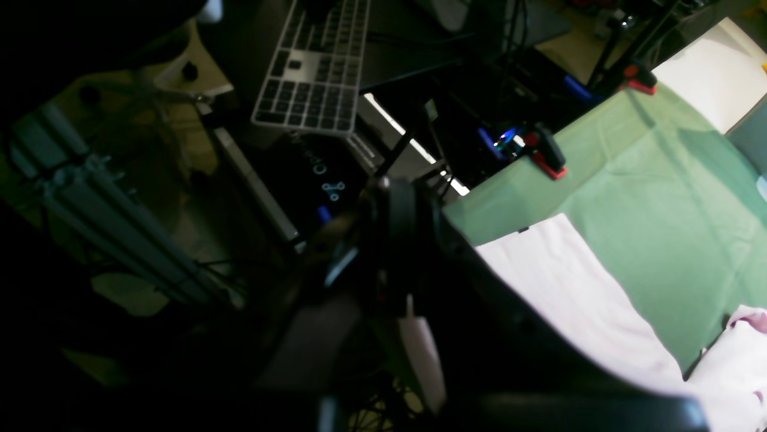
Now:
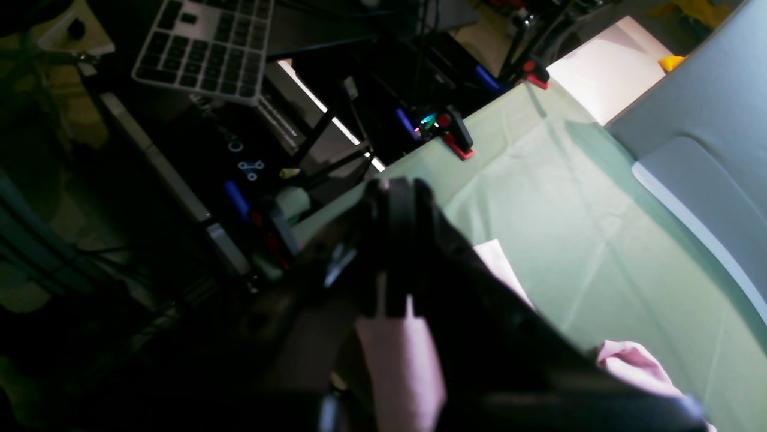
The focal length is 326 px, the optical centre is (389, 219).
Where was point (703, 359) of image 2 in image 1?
out of view
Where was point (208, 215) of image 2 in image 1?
[296, 233]
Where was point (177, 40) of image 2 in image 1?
[285, 85]
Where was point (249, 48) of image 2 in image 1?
[344, 85]
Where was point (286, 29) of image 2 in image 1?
[374, 62]
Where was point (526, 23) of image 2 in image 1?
[624, 24]
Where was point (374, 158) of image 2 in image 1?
[453, 179]
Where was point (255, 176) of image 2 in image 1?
[337, 197]
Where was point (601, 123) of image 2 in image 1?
[722, 132]
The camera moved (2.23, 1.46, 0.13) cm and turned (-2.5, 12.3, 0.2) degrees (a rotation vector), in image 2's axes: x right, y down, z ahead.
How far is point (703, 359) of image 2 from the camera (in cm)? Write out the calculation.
Same point in image 1: out of view, so can't triangulate
Depth by eye ~ 50.1 cm
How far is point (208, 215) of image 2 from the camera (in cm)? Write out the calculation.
Same point in image 1: (296, 233)
Lens distortion: small
Without the rotation = (296, 233) rotated by (2.5, -12.3, -0.2) degrees = (214, 220)
Parallax in x = 214 - 208 = 6 px, too small to triangulate
Depth by eye ~ 81.7 cm
